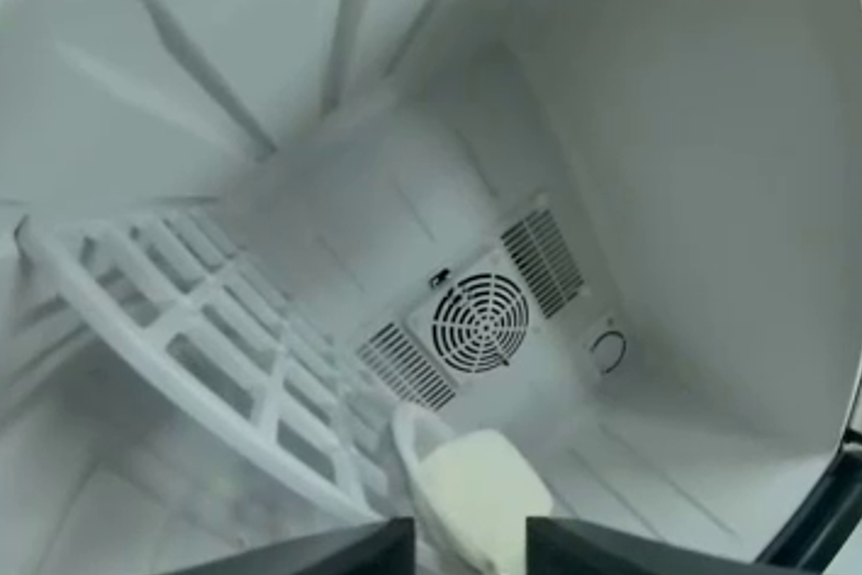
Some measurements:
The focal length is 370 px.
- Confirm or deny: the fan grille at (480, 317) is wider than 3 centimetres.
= Yes
